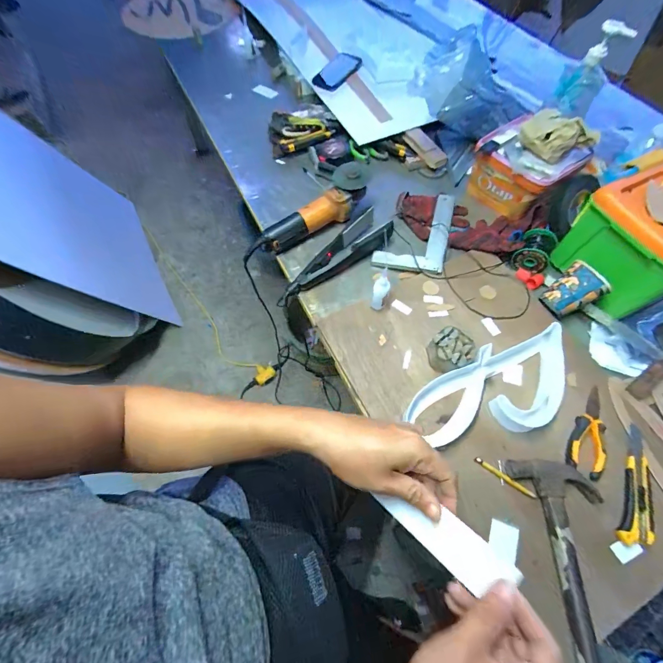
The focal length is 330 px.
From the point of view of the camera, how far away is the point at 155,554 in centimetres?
27.8

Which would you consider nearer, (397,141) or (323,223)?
(323,223)

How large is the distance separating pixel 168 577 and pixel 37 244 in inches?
76.82

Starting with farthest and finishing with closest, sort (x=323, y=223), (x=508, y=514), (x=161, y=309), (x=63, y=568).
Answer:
(x=161, y=309) > (x=323, y=223) > (x=508, y=514) > (x=63, y=568)

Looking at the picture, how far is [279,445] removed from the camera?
0.315 m

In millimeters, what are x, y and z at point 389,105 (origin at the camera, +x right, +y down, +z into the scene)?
(171, -666, 970)

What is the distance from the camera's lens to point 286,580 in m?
0.393

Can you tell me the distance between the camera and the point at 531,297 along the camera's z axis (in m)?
0.675

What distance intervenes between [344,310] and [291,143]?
52.6 centimetres

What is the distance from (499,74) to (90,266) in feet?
6.720

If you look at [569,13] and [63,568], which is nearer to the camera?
[63,568]

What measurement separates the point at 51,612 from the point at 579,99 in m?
1.125

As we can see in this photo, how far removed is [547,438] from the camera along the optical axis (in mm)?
539

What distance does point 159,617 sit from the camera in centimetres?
25.4

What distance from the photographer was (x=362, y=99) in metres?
0.983

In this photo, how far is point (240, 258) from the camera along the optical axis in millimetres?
1587

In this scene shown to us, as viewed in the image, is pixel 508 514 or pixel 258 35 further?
pixel 258 35

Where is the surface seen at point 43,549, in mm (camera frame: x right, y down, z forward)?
(-176, 133, 201)

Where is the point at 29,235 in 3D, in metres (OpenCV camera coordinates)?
(-1.426, -0.455, 1.559)

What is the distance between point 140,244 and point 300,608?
1.820m

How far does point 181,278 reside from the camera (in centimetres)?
160.7

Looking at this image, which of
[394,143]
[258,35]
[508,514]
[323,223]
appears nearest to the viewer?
[508,514]

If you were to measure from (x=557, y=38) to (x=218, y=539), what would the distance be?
2583 millimetres
